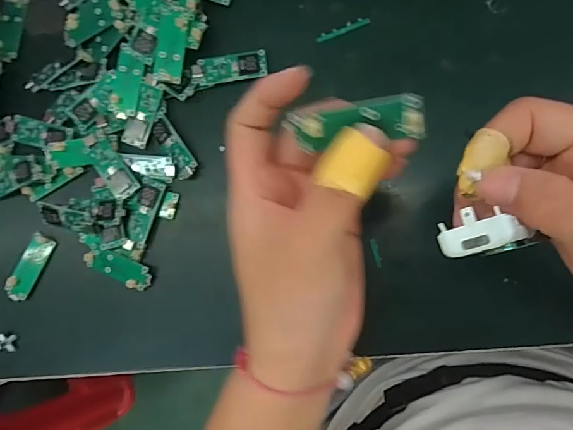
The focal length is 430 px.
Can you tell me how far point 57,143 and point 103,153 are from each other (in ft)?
0.113

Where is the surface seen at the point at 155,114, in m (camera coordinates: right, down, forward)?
(-0.091, -0.070, 0.309)

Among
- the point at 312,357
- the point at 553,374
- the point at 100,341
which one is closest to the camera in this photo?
the point at 312,357

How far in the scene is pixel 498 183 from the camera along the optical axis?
0.489 feet

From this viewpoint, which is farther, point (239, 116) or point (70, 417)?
point (70, 417)

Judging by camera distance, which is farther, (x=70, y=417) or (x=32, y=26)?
(x=70, y=417)

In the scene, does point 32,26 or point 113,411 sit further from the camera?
point 113,411

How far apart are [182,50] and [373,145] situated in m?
0.196

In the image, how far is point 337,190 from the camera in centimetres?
16.0

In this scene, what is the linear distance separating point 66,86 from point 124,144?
0.064 m

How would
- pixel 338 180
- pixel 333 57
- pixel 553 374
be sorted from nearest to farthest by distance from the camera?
pixel 338 180, pixel 333 57, pixel 553 374

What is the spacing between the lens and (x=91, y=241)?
1.027ft

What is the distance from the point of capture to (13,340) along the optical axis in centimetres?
32.7

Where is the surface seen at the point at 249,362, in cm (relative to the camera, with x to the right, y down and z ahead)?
(-1.6, 6.7, 19.4)

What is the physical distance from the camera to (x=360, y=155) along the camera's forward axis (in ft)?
0.520

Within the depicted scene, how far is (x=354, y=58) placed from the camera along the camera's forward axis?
0.290 metres

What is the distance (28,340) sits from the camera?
13.12 inches

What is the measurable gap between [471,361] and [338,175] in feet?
0.876

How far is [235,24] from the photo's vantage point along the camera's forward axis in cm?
30.6

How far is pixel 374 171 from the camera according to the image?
0.159m

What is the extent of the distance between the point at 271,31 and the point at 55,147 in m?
0.174

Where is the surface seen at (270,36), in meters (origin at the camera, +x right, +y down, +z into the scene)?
(-0.011, -0.125, 0.303)

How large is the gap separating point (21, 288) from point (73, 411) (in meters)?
0.801
